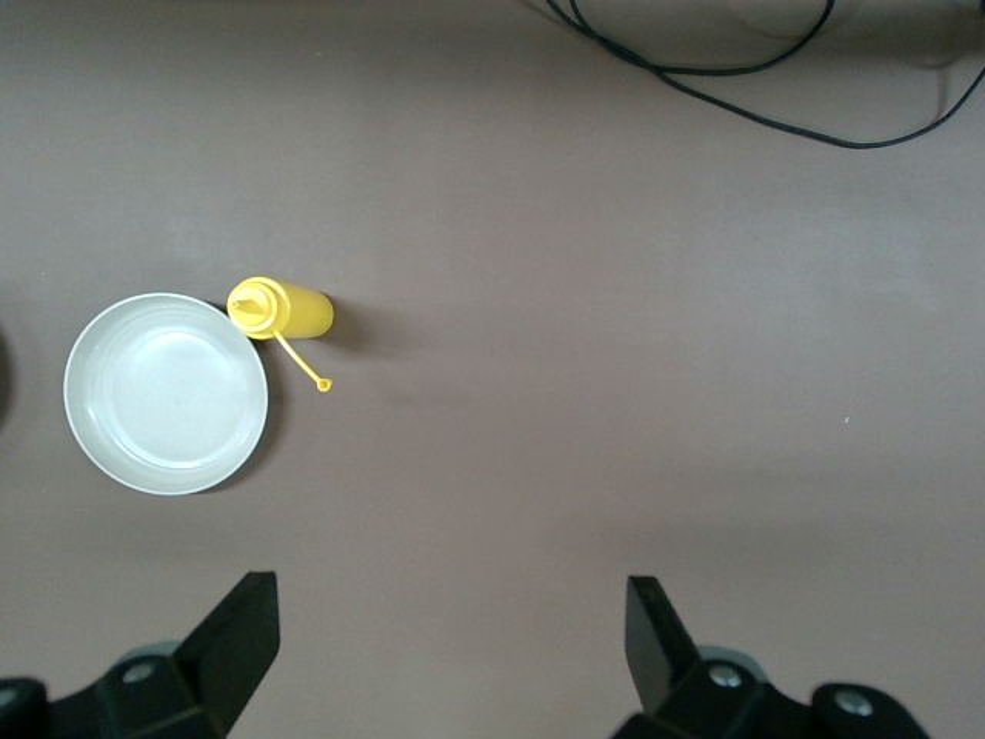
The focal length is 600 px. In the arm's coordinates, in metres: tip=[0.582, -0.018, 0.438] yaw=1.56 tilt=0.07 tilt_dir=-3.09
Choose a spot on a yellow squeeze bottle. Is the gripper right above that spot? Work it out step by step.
Yellow squeeze bottle: at (268, 308)
Spot straight below the gripper: (484, 413)
Offset right in the image ≈ -0.158 m
Offset up in the image ≈ 0.098 m
Image right, in the arm's axes = (cos(yaw), sin(yaw)) = (cos(1.56), sin(1.56)) = (0.011, 1.000)
Image up, in the arm's axes = (-sin(yaw), cos(yaw)) = (-1.000, 0.011)
Move = offset right * image right + offset up * image up = -0.158 * (0.011, 1.000) + 0.098 * (-1.000, 0.011) = (-0.100, -0.157) m
New position = tip + move = (0.582, -0.018) + (-0.100, -0.157) = (0.482, -0.175) m
Distance to move = sqrt((-0.100)^2 + (-0.157)^2) = 0.186 m
Lined up (within 0.02 m)? 0.186 >= 0.02, so no
